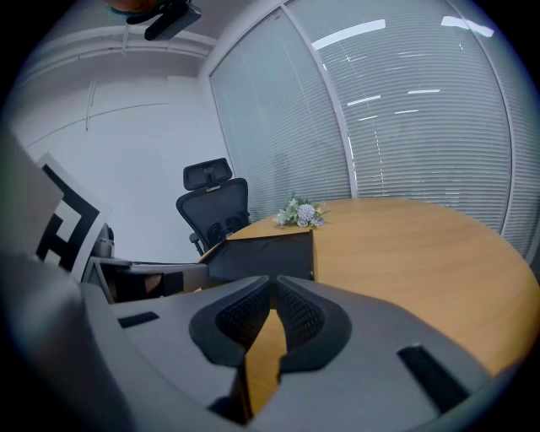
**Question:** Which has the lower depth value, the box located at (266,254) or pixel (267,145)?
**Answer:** Pretty sure it's the box located at (266,254).

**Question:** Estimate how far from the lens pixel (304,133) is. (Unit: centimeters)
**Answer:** 72.3 cm, roughly.

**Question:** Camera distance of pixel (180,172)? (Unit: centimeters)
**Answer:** Somewhere near 106.2 cm.

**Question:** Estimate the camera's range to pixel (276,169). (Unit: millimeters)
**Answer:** Estimated at 957 mm.

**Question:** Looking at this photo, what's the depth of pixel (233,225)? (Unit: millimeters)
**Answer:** The camera is 922 mm from pixel (233,225).

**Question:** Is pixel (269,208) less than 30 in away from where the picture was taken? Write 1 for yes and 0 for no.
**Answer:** 0

